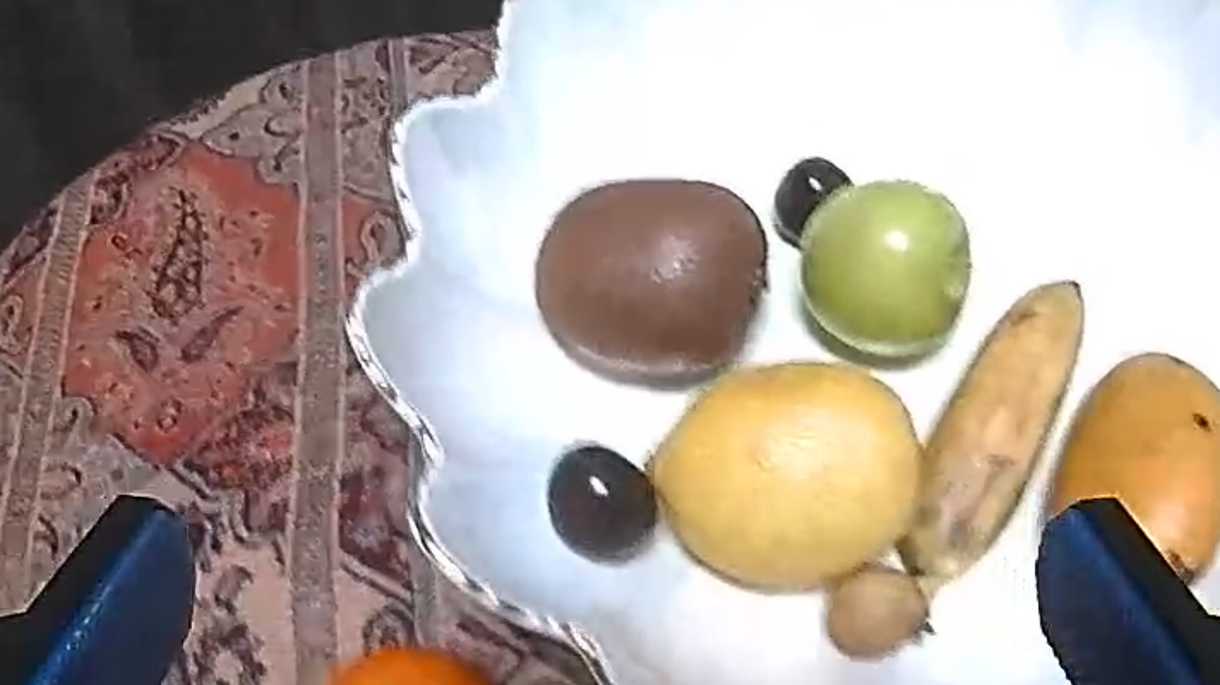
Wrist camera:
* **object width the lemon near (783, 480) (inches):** 2
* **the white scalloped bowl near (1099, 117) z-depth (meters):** 0.32
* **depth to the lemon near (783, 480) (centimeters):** 22
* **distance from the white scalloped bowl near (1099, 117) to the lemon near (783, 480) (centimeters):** 18
